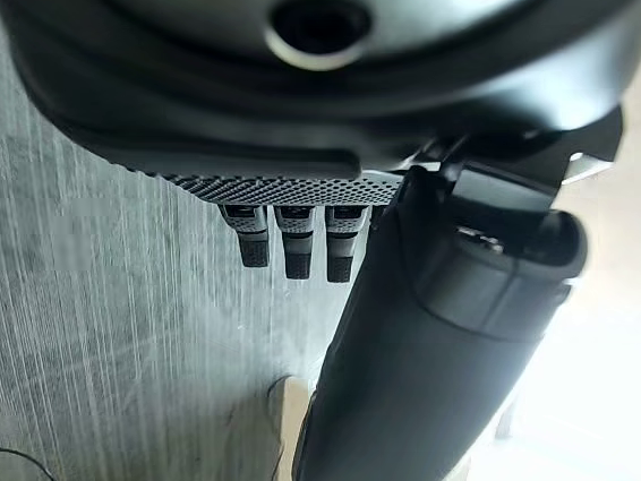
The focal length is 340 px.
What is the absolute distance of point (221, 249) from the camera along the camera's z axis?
2.770 feet

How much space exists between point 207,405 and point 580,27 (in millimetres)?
1019

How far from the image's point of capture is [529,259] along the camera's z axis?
0.165 ft

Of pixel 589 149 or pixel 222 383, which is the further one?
pixel 222 383

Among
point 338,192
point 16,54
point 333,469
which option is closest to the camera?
point 16,54

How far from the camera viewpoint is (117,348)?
67.1cm

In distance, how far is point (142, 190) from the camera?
0.670 meters

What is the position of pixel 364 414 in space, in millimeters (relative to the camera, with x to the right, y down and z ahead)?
(9, 36, 68)

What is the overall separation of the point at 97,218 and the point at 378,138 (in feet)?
2.265

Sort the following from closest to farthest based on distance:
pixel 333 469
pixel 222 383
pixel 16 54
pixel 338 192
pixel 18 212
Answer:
pixel 16 54 < pixel 333 469 < pixel 338 192 < pixel 18 212 < pixel 222 383

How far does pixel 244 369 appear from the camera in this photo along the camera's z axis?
3.215 feet

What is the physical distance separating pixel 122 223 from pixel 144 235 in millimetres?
47

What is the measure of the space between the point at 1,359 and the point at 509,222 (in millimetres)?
739

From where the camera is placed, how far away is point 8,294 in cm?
52.8

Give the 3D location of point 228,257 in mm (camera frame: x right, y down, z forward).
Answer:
(-233, 43, 860)

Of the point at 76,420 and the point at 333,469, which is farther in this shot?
the point at 76,420

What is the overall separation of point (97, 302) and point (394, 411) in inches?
28.17

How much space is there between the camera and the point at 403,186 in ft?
0.209

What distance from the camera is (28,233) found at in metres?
0.541

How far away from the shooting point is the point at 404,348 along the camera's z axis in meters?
0.060

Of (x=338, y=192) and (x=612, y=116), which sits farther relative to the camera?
(x=338, y=192)

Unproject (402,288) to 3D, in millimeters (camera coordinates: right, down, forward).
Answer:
(14, 8, 57)

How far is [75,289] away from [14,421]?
234 millimetres
